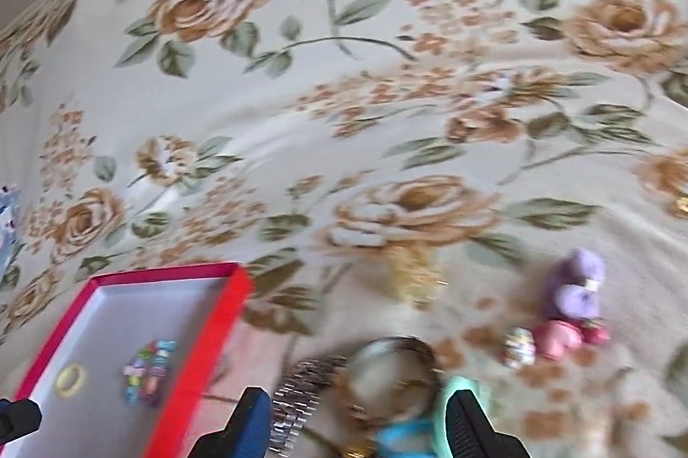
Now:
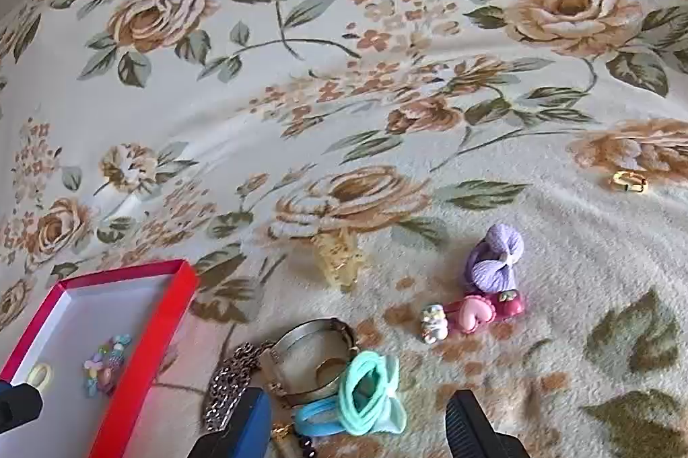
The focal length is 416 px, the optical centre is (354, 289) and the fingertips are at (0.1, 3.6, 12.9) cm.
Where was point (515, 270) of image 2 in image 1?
[597, 296]
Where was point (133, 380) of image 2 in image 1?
[181, 391]
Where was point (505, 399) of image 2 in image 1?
[592, 427]
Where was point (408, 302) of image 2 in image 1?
[488, 323]
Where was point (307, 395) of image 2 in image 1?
[387, 419]
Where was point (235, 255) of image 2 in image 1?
[290, 260]
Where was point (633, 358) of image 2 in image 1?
out of view
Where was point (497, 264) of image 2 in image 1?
[579, 289]
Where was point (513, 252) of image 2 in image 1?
[594, 277]
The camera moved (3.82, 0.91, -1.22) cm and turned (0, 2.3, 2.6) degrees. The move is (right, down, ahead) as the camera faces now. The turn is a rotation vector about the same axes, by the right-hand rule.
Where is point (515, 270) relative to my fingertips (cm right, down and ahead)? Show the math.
Same point in image 1: (597, 296)
Lens distortion: too large to triangulate
Estimated depth ≈ 23.8 cm
Right of the camera ≈ 9.7 cm
Down from the camera ≈ -1.1 cm
From the fingertips = (right, down, depth) - fingertips = (9.7, -1.1, 23.8) - (0.1, 3.6, 12.9) = (9.6, -4.7, 10.9) cm
Between the fingers? no
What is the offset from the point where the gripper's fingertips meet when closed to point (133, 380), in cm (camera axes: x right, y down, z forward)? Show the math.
Same point in image 1: (181, 391)
Lens distortion: too large to triangulate
Estimated depth ≈ 26.1 cm
Right of the camera ≈ -15.7 cm
Down from the camera ≈ 6.5 cm
From the fingertips = (right, down, depth) - fingertips = (-15.7, 6.5, 26.1) - (0.1, 3.6, 12.9) = (-15.8, 2.9, 13.2) cm
Between the fingers? no
